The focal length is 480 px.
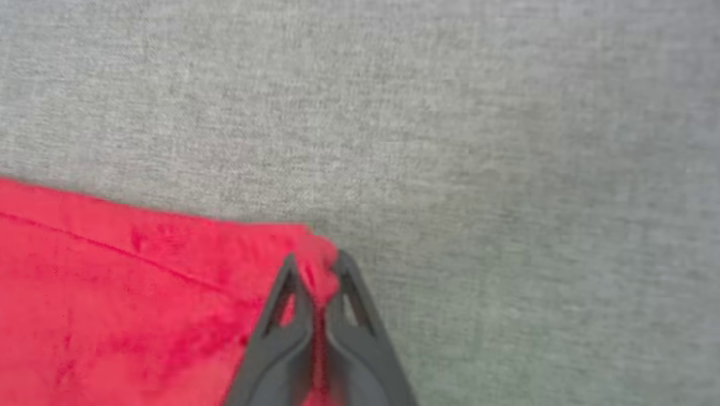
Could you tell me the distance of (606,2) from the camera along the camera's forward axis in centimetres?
13.2

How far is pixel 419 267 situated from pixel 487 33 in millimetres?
65

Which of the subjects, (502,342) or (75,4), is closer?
(502,342)

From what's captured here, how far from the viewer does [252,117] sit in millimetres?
136

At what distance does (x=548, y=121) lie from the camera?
0.422 feet

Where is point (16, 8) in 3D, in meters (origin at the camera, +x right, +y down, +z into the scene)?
(-0.116, -0.067, 0.152)

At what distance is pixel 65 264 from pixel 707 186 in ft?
0.572

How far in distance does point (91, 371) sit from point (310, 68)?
0.108m

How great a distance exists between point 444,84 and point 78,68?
0.114 meters

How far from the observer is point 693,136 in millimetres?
126

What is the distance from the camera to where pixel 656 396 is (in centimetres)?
11.9

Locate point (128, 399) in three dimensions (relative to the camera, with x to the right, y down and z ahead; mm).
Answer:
(-65, 55, 123)

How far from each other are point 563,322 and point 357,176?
6.4 cm

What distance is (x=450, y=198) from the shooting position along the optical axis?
0.128 m

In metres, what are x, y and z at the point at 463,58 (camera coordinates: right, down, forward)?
(0.027, -0.039, 0.133)

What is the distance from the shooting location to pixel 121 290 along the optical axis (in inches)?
5.06

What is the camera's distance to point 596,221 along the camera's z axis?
12.4 centimetres

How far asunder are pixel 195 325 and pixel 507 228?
0.087 meters

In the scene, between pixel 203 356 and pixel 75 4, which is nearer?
pixel 203 356

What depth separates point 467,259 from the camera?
0.126 m
